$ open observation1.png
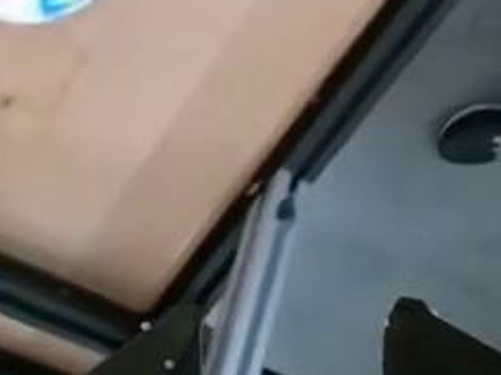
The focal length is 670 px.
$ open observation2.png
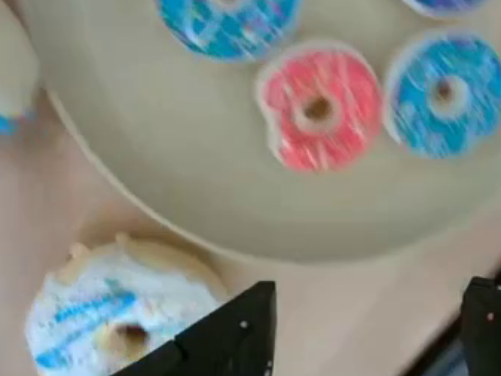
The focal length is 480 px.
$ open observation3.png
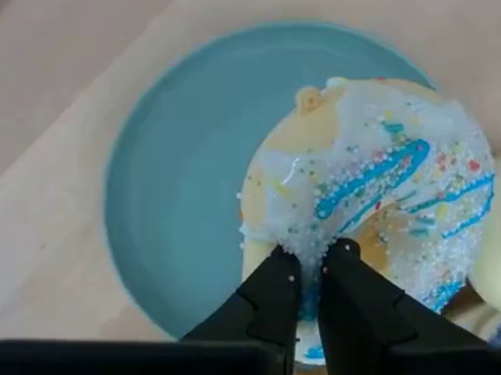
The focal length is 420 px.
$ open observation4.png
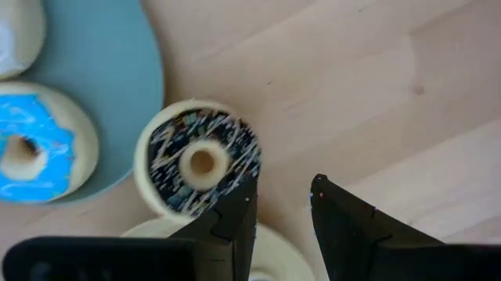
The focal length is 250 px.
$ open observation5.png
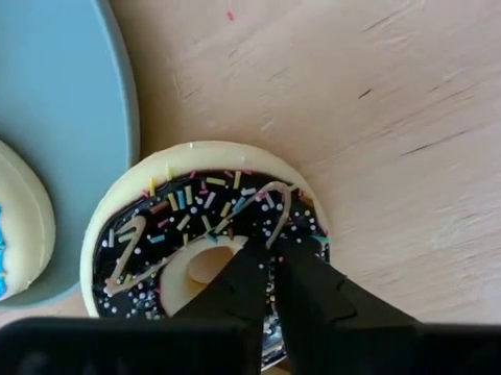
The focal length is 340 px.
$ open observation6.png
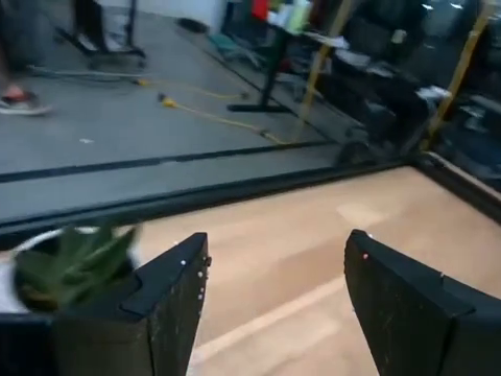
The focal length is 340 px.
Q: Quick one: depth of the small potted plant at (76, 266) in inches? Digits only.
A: 7.3
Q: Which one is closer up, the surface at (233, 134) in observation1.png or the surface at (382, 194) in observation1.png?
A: surface at (233, 134) in observation1.png
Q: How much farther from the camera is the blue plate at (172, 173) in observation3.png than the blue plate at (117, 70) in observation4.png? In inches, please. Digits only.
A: 1.5
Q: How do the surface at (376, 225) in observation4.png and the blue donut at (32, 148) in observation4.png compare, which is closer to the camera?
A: surface at (376, 225) in observation4.png
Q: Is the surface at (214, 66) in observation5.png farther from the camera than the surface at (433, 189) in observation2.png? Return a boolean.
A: false
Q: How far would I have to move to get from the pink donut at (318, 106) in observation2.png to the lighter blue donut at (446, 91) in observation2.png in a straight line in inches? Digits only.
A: 1.9
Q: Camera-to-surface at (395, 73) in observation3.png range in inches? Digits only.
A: 7.9
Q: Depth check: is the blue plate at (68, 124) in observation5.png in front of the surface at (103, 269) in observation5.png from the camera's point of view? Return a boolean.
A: false
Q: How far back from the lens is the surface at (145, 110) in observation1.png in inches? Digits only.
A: 11.8
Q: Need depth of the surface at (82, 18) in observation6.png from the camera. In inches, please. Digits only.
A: 112.1
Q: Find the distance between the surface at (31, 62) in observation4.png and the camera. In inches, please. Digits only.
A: 6.2
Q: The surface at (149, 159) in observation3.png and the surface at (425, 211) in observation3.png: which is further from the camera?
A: surface at (149, 159) in observation3.png
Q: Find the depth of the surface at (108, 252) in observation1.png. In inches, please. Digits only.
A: 13.0
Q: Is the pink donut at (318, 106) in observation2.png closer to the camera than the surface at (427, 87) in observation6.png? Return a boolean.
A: true
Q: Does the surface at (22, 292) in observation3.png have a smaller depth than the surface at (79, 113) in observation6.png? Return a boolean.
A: true
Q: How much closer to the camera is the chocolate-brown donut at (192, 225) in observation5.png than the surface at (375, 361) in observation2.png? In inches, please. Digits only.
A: 6.4
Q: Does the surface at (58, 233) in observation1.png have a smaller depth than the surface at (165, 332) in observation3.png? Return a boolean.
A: false
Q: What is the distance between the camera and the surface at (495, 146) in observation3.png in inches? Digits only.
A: 8.8
